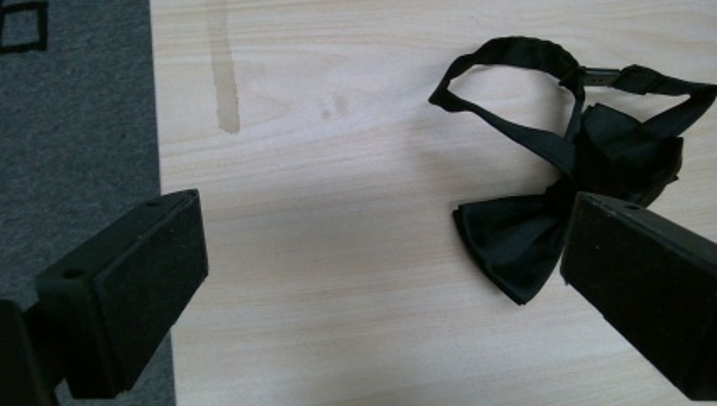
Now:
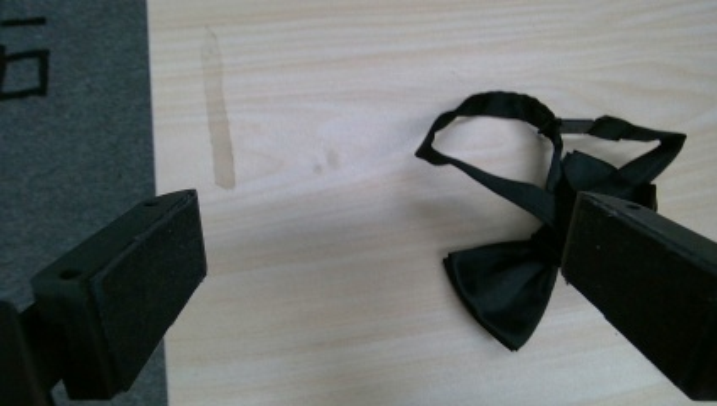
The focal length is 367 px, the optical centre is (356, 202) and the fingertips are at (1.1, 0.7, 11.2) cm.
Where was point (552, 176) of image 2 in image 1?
[571, 129]
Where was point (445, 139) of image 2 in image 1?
[461, 87]
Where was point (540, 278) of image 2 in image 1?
[553, 233]
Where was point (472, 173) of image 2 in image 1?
[490, 119]
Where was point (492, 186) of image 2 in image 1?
[511, 134]
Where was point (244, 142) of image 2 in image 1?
[249, 85]
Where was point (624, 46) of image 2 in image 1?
out of view
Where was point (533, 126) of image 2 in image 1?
[554, 77]
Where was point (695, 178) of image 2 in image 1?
out of view
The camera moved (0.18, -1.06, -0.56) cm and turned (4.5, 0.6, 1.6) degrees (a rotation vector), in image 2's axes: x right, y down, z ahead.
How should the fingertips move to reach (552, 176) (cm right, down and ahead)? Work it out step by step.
In image 1: (571, 129)
Lens distortion: small
Without the rotation = (571, 129) rotated by (-4.5, -0.6, -1.6) degrees = (561, 153)
Disparity in y = 153 - 176 = -23 px
Pixels from centre = 153 - 202 = -49 px
Depth = (focal length · move down - pixels from centre · move ahead) / disparity = (367 · (-1.06) - (-49) · (-0.56)) / (-23) = (-389.02 - 27.44) / (-23) = -416.46 / (-23) = 18.1 cm
Right of the camera = (x - centre x) · depth / focal length = (552 - 356) · 18.1 / 367 = 9.7 cm
Down from the camera = (y - centre y) · depth / focal length = (176 - 202) · 18.1 / 367 = -1.3 cm
From the fingertips = (right, down, depth) - fingertips = (9.7, -1.3, 18.1) - (1.1, 0.7, 11.2) = (8.6, -2.0, 6.9) cm
Between the fingers? no
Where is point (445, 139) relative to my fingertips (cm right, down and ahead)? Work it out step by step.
In image 1: (461, 87)
Lens distortion: small
Without the rotation = (461, 87) rotated by (-4.5, -0.6, -1.6) degrees = (452, 115)
Disparity in y = 115 - 139 = -24 px
Pixels from centre = 115 - 202 = -87 px
Depth = (focal length · move down - pixels from centre · move ahead) / disparity = (367 · (-1.06) - (-87) · (-0.56)) / (-24) = (-389.02 - 48.72) / (-24) = -437.74 / (-24) = 18.2 cm
Right of the camera = (x - centre x) · depth / focal length = (445 - 356) · 18.2 / 367 = 4.4 cm
Down from the camera = (y - centre y) · depth / focal length = (139 - 202) · 18.2 / 367 = -3.1 cm
From the fingertips = (right, down, depth) - fingertips = (4.4, -3.1, 18.2) - (1.1, 0.7, 11.2) = (3.3, -3.8, 7.0) cm
Between the fingers? no
